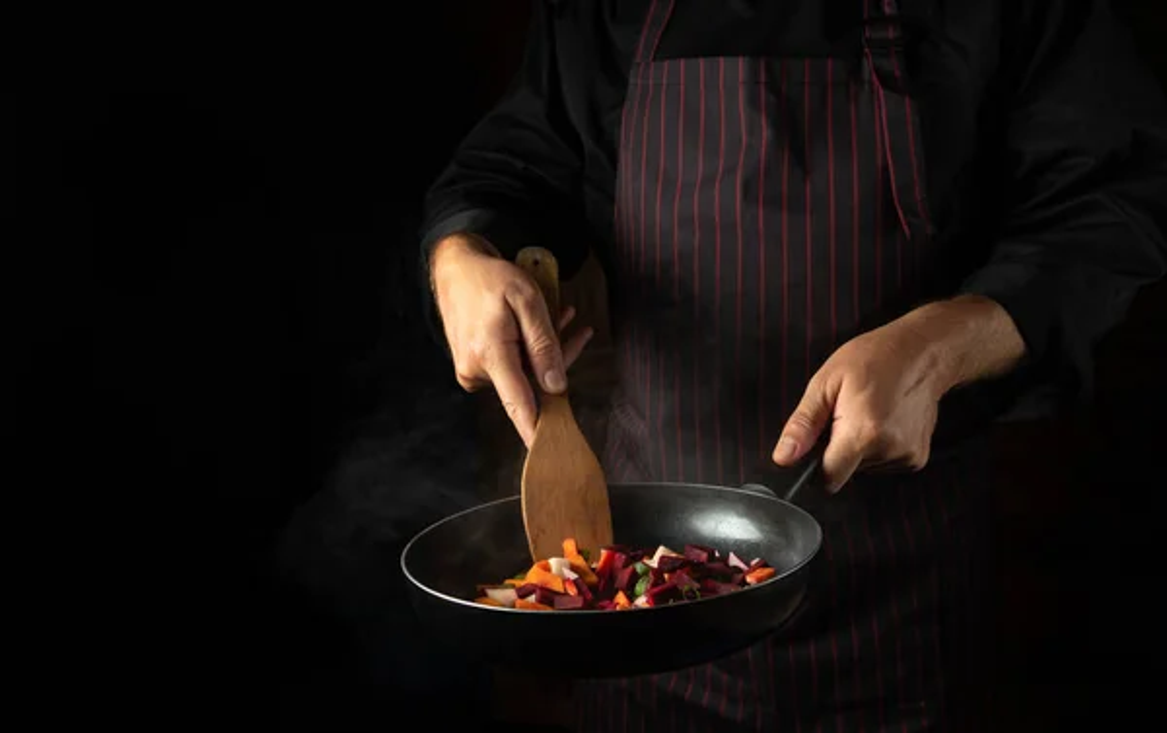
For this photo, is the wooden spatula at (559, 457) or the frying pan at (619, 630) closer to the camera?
That's the frying pan.
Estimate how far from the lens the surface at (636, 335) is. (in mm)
Its depth is about 1382mm.
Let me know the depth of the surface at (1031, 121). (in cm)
That's 128.3cm.
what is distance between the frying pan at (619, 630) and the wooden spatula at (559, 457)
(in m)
They're about 0.224m apart.
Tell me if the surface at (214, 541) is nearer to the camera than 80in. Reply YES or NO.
YES
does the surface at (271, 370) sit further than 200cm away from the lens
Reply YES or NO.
NO
